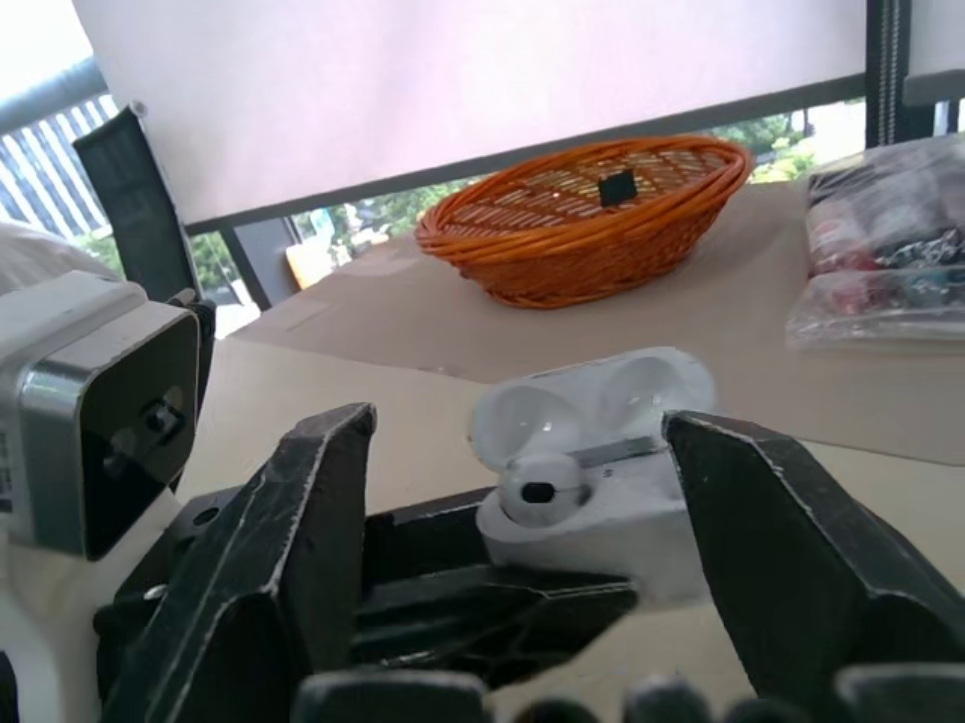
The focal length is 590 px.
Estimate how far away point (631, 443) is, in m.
0.118
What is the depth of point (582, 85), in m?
0.789
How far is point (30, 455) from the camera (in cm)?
8.9
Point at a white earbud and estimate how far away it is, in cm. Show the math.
Position in the image: (545, 490)
Opposite edges: (500, 503), (582, 476)
Size in the image = sqrt((582 - 500)^2 + (503 - 476)^2) = 86 px
Actual size ≈ 1.7 cm
Depth = focal length * actual size / size in the image = 590 * 1.7 / 86 = 11.7 cm
